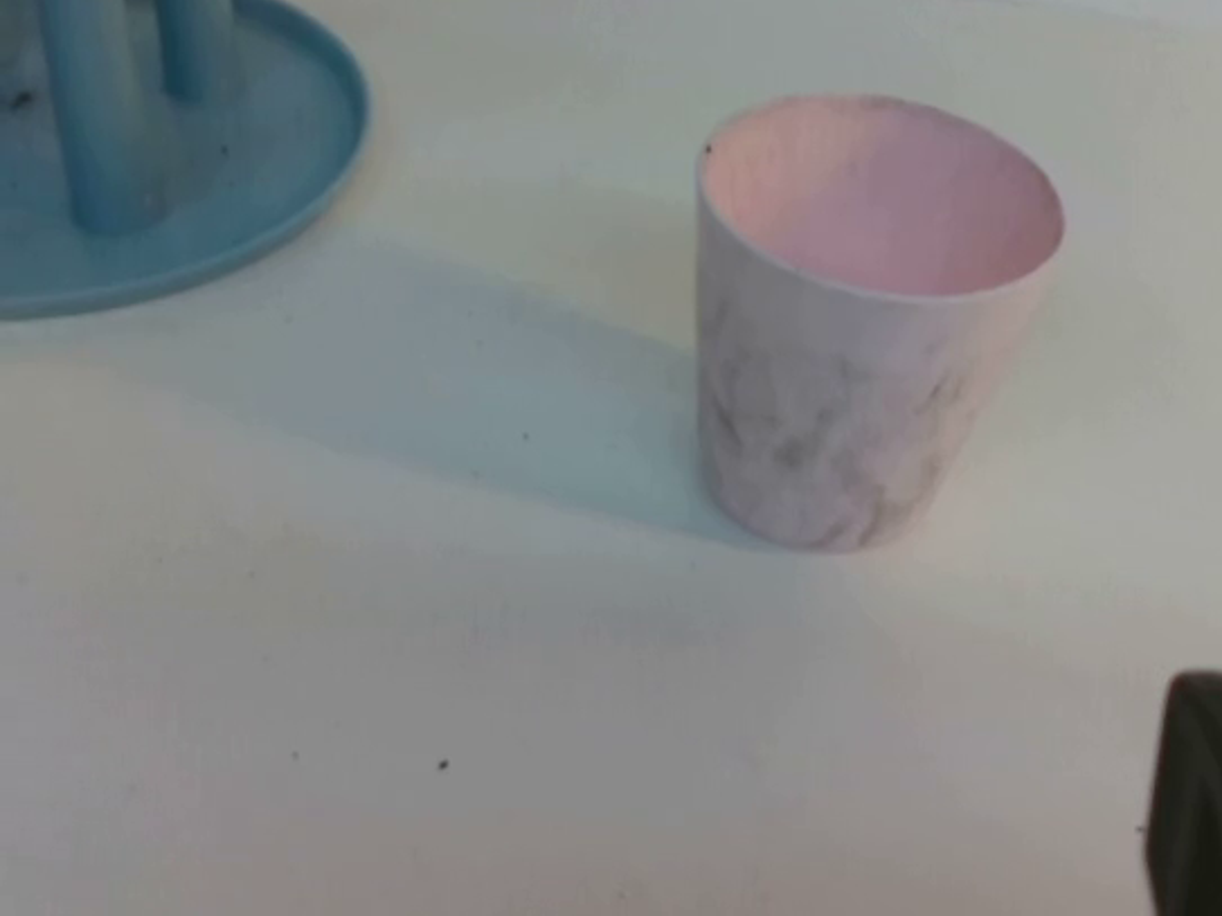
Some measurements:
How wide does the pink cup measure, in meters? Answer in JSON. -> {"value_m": 0.067}
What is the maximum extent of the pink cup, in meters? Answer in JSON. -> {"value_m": 0.100}
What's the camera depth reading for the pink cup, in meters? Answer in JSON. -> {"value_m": 0.253}
